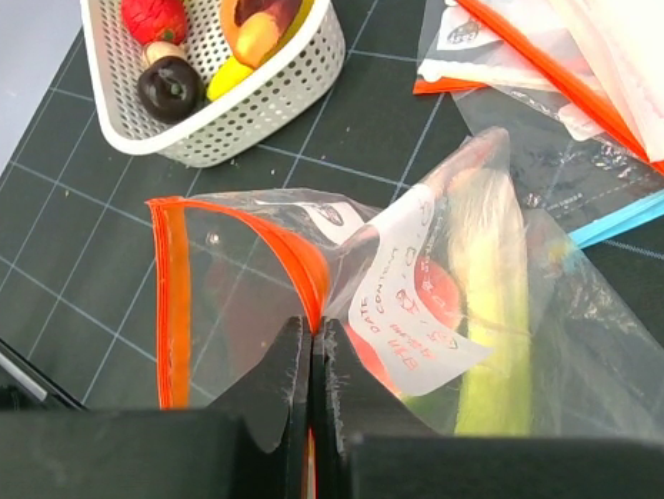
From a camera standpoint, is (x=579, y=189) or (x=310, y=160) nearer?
(x=579, y=189)

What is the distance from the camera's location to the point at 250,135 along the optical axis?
48.9 cm

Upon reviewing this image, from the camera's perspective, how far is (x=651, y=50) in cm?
37.6

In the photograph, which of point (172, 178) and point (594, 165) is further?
point (172, 178)

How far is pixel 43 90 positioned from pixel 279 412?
2.580ft

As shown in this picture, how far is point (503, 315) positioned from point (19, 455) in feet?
1.078

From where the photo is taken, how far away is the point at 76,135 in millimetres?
660

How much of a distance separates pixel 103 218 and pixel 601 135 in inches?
18.66

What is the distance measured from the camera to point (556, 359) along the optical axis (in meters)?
0.343

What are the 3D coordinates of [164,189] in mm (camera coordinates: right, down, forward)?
(-167, -60, 558)

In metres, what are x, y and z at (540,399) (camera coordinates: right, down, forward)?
(0.127, 0.092, 0.340)

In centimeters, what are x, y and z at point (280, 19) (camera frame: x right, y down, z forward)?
(-4.0, -17.7, 43.5)

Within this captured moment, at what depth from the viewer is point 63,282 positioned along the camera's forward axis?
0.583 meters

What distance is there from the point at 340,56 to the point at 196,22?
215 mm

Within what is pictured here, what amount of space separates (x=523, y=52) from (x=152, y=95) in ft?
1.049

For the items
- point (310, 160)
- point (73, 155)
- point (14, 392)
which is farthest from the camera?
point (73, 155)

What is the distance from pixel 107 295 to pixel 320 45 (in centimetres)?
31.2

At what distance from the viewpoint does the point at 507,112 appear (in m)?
0.416

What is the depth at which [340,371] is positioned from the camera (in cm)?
10.5

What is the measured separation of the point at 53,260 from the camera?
0.602m

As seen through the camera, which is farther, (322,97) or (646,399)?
(322,97)

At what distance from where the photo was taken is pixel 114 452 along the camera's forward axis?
0.106ft

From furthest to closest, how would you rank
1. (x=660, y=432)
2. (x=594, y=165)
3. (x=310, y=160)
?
(x=310, y=160)
(x=594, y=165)
(x=660, y=432)
